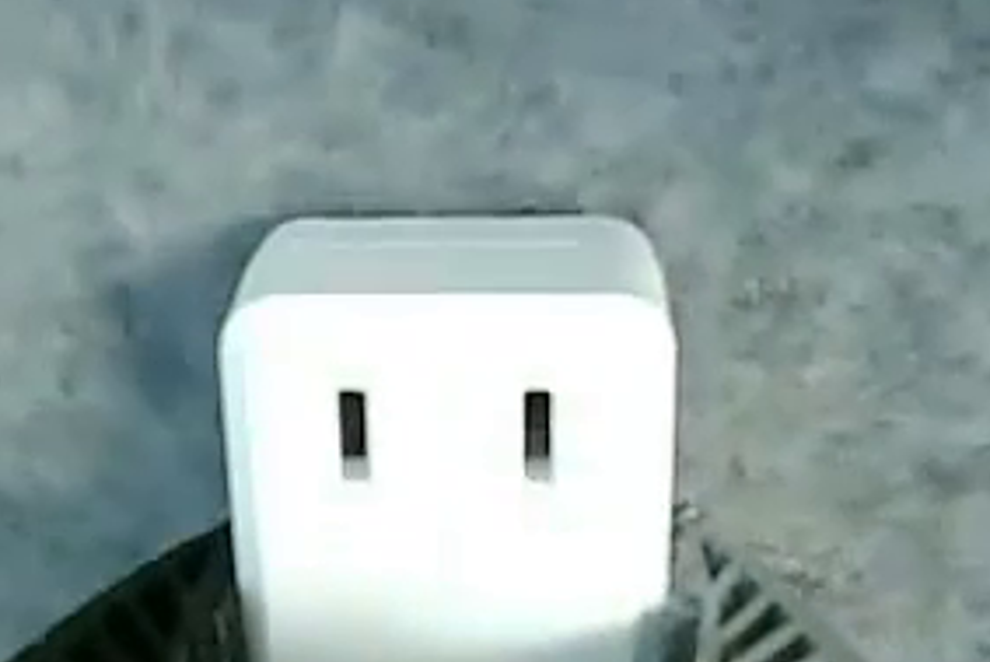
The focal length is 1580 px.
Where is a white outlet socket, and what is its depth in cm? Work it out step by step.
Position in the image: (453, 523)
Opposite edges: (239, 581), (669, 575)
Size in pixels = sqrt((669 - 239)^2 + (581 - 575)^2) = 430 px
True size: about 3.3 cm
Distance = focal length * true size / size in pixels = 1580 * 3.3 / 430 = 12.1 cm
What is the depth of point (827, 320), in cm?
13.8
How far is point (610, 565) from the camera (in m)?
0.119
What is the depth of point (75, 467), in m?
0.142
